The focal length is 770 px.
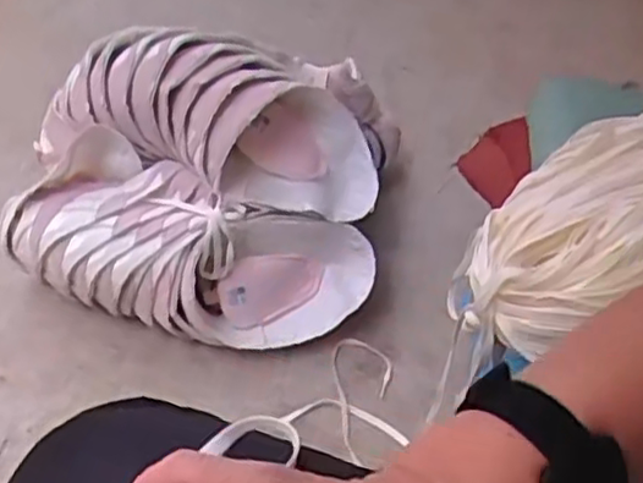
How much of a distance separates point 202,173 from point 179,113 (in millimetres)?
70

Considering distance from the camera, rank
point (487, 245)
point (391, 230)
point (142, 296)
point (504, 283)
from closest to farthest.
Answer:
point (504, 283), point (487, 245), point (142, 296), point (391, 230)

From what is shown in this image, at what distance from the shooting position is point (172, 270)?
84.8cm

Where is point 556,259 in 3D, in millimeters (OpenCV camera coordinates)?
(181, 14, 595)

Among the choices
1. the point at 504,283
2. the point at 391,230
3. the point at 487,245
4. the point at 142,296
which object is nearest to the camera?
the point at 504,283

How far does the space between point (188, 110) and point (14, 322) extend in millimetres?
331

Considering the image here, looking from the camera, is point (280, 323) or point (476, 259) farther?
point (280, 323)

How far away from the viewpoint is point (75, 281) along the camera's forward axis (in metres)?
0.874

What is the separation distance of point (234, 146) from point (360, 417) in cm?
33.6

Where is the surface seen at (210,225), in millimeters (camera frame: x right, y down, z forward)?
(-121, -17, 849)

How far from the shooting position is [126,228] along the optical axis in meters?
0.851

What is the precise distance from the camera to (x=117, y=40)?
89.9 cm

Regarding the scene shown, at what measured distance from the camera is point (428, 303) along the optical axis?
3.243ft

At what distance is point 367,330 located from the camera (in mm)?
937

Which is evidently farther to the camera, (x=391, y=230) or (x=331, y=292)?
(x=391, y=230)

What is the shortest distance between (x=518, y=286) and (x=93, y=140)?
51.8 centimetres

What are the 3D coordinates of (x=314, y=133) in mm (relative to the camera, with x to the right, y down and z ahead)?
(-8, -129, 928)

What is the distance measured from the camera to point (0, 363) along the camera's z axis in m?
0.893

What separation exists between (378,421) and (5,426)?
41.1cm

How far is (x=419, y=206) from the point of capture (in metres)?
1.094

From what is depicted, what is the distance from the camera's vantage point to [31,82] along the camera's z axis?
120.9 cm

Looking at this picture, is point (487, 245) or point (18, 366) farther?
point (18, 366)

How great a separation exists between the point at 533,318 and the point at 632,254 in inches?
3.40
